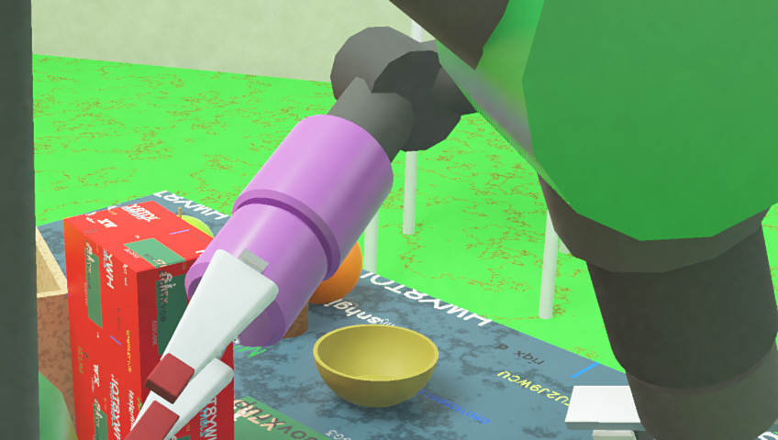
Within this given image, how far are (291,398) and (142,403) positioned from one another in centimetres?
20.5

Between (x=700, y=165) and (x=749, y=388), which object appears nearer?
(x=700, y=165)

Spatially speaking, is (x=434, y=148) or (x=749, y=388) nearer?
(x=749, y=388)

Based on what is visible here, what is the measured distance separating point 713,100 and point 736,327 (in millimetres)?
114

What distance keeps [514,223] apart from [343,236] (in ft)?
8.284

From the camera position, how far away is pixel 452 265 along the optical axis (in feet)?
9.451

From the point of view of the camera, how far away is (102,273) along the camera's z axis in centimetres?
74.9

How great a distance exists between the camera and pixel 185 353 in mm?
553

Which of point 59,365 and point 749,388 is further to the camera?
point 59,365

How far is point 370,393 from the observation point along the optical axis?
891mm

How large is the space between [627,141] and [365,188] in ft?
1.019

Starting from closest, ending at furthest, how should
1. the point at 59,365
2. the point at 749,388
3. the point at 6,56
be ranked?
the point at 6,56, the point at 749,388, the point at 59,365

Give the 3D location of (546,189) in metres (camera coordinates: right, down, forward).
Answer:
(0.054, -0.011, 0.436)

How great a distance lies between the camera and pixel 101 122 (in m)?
3.840

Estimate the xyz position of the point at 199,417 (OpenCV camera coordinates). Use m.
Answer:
(-0.115, 0.120, 0.768)

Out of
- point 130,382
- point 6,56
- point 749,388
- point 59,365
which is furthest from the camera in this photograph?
point 59,365

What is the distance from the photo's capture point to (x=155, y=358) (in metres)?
0.735

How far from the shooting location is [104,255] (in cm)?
74.1

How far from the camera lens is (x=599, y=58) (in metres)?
0.352

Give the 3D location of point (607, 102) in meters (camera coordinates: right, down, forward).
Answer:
(0.062, -0.033, 0.358)

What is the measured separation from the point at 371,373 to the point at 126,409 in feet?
0.814

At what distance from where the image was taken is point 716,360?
0.453 metres

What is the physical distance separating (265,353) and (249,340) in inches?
14.54
